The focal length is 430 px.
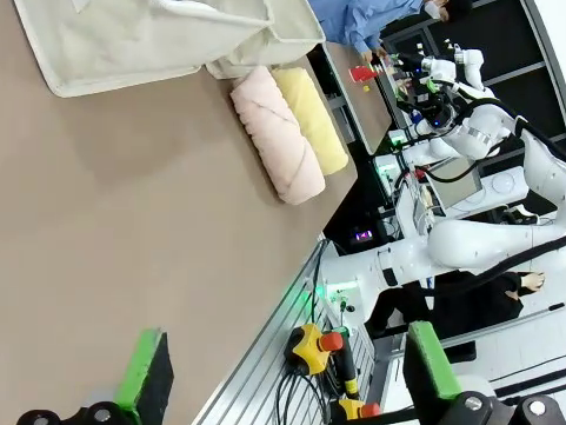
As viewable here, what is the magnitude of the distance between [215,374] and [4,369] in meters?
0.229

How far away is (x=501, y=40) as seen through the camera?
363.2 cm

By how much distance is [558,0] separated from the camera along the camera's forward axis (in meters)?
3.092

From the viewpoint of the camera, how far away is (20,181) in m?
0.285

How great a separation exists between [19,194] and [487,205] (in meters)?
4.446

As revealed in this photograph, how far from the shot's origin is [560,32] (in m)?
3.180

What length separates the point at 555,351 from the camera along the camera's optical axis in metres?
2.400

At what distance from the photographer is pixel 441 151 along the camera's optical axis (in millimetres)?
1972

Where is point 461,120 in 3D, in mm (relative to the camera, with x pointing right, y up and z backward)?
(513, 264, -1134)

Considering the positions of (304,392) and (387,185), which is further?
(387,185)

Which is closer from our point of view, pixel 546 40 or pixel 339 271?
pixel 339 271

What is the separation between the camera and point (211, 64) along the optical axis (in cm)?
61.0

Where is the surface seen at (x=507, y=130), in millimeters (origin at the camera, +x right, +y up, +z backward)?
(630, 233, -1070)

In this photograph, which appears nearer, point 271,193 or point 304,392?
point 271,193

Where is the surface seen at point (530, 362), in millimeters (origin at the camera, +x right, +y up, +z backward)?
(1689, -1014, -2452)

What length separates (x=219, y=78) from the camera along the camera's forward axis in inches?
24.80

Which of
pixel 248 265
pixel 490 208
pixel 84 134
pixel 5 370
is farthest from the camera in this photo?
pixel 490 208

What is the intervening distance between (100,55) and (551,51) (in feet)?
14.066

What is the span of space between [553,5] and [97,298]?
4402 millimetres

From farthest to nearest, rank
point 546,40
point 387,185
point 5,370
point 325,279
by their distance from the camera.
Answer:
point 546,40 > point 387,185 > point 325,279 > point 5,370

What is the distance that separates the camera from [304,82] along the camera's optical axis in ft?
2.550

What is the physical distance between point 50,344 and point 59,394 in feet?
0.123

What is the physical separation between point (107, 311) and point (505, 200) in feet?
14.481
